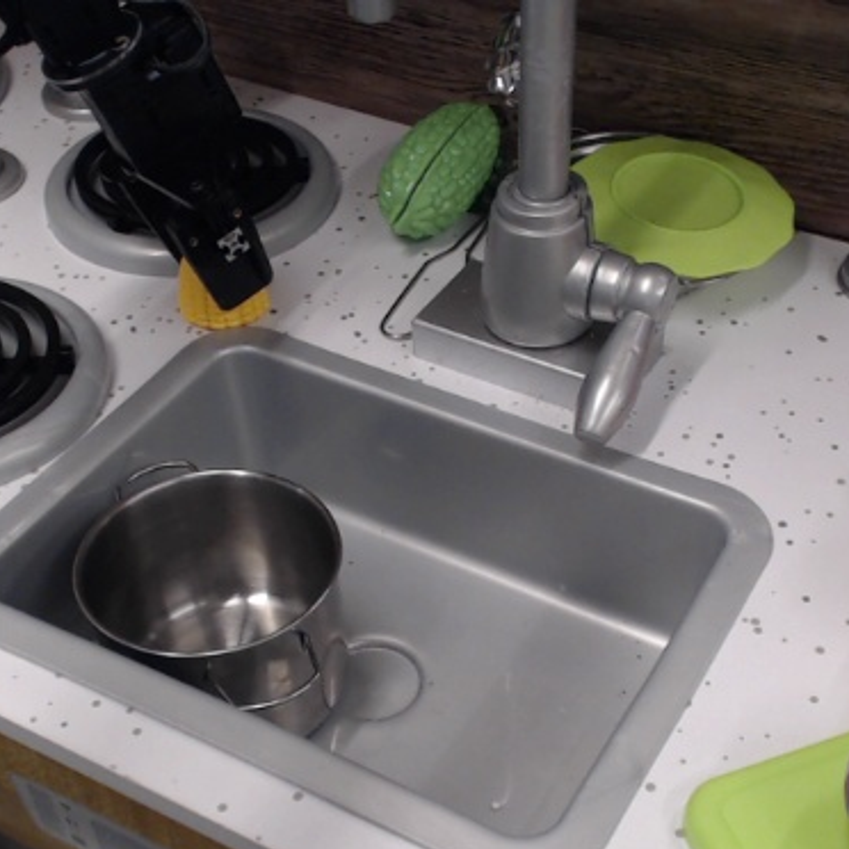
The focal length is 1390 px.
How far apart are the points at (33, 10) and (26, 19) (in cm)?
0.4
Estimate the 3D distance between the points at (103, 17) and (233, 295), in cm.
11.8
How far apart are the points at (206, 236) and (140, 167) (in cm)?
3.5
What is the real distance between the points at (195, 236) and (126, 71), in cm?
6.3
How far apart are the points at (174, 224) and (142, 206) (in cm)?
5.9
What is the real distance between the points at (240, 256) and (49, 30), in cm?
11.0
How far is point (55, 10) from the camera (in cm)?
48.0
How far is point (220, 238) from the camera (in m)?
0.520
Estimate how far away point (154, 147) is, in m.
0.524
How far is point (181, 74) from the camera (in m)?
0.514
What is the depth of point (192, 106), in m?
0.523
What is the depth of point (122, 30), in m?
0.494
